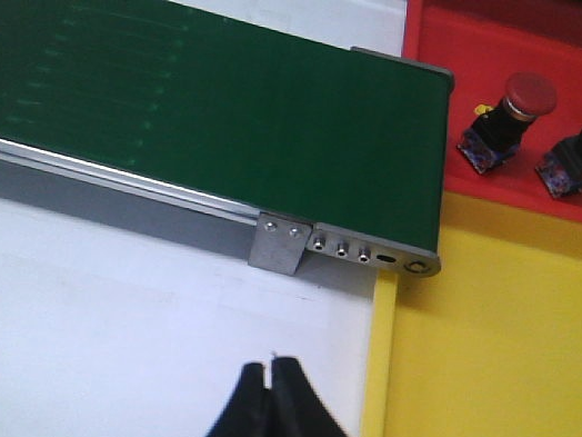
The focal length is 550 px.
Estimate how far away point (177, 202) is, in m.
0.333
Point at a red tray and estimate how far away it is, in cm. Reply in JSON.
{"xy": [569, 41], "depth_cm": 53.7}
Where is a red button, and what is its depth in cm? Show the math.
Position in the image: (531, 93)
Edges: (505, 93), (555, 93)
Span in the image = 555 − 505 = 50 px
True span ≈ 3.6 cm
Distance from the camera = focal length × true span / span in the image = 550 × 3.6 / 50 = 39.6 cm
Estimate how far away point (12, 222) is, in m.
0.375
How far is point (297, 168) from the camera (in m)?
0.342
